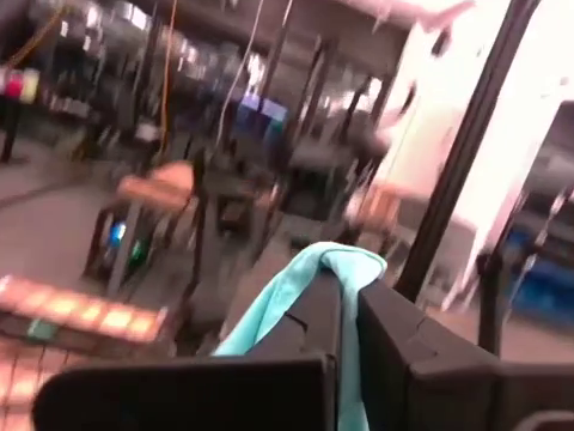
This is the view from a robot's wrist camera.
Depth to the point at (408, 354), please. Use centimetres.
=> 6.0 cm.
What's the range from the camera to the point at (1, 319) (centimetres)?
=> 73.0 cm.
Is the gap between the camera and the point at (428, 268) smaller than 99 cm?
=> Yes.
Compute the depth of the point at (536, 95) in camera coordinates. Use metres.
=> 3.183 m.
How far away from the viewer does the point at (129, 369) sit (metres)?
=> 0.036 m.
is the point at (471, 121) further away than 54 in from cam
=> No.
